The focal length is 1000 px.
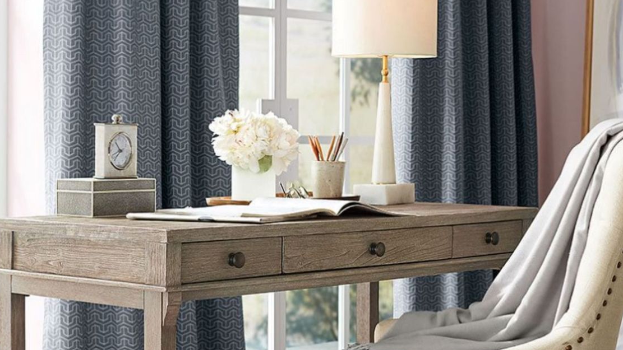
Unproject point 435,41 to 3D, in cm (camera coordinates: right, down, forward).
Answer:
(33, -36, 269)

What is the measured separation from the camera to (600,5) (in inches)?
137

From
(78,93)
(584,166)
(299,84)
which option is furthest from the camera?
(299,84)

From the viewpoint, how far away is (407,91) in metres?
3.25

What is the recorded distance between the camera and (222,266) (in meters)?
1.96

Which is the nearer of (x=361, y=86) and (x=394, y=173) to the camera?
(x=394, y=173)

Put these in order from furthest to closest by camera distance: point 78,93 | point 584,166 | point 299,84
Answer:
point 299,84
point 78,93
point 584,166

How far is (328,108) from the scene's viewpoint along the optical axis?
3.35 metres

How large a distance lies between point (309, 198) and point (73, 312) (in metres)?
0.67

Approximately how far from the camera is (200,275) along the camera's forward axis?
6.29ft

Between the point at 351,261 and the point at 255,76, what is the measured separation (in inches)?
44.2

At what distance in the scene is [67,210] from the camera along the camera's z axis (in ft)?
7.04

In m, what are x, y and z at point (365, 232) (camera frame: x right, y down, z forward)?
(0.12, 0.13, 2.22)

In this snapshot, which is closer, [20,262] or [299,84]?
[20,262]

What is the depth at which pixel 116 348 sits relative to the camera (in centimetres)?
260

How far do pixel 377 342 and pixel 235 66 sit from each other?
3.25ft

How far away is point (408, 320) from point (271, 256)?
0.44 metres

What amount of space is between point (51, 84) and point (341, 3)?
0.78 m

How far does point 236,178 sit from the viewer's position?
242 cm

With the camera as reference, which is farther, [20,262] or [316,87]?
[316,87]

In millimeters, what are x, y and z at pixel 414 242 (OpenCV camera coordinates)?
(239, 157, 2330)

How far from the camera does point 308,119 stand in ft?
10.8

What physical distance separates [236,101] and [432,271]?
0.81m
